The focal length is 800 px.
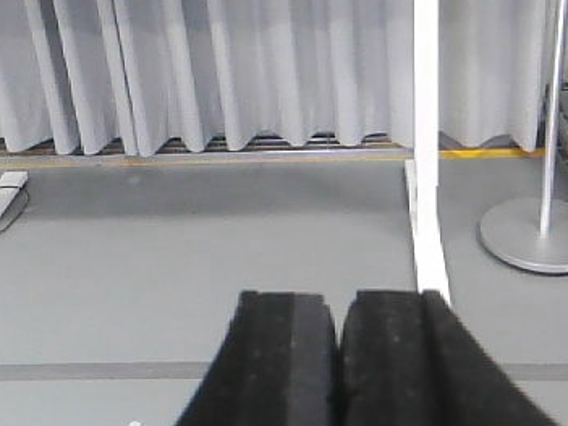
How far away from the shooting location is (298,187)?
6.718 ft

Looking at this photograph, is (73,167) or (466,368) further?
(73,167)

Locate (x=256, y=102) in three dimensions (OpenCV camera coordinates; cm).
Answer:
(-7.6, -30.0, 218.1)

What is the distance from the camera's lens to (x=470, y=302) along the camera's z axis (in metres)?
1.60

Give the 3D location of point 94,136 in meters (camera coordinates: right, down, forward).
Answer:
(-0.510, -0.208, 2.208)

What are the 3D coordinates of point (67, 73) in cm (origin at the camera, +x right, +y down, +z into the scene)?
(-56.8, -36.7, 213.5)

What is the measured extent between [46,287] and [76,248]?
146 mm

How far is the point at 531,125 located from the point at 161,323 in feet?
3.55

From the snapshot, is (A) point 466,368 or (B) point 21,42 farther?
(B) point 21,42

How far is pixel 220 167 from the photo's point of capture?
217.1 cm

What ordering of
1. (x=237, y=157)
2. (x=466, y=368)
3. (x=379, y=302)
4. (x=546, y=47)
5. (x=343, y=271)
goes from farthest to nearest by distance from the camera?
(x=237, y=157) > (x=546, y=47) > (x=343, y=271) > (x=379, y=302) > (x=466, y=368)

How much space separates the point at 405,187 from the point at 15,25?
1086 mm

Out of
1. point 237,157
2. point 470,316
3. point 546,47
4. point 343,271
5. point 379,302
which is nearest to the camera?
point 379,302

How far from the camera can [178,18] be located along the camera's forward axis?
6.604 ft

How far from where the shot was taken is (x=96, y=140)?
221.1cm

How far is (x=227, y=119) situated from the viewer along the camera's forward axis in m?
2.15

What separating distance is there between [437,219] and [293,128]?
1.649 ft

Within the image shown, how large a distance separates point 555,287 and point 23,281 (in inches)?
43.89

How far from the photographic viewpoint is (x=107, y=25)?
2.02 metres

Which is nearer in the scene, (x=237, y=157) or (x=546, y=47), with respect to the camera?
(x=546, y=47)

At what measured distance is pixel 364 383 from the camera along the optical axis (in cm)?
10.1

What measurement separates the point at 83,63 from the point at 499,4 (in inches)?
42.43

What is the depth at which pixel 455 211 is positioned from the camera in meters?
1.90
